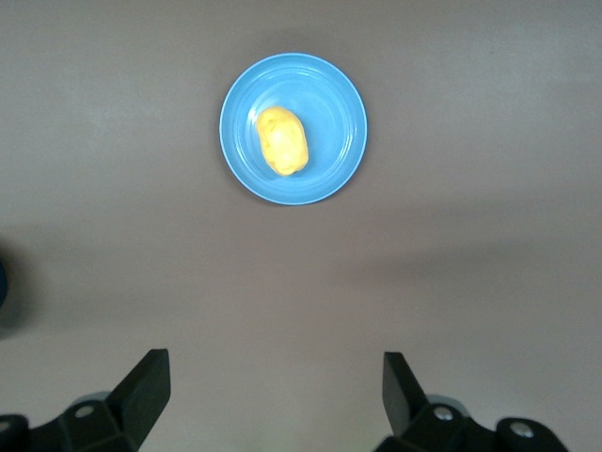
what depth is the blue plate at (299, 82) at
Measure in meters.
Answer:
Looks like 0.494 m.
Operator question: how far should I jog the arm left/right and up/down to center on the blue plate at (299, 82) in meters?
Answer:
That's 0.009 m right and 0.217 m up.
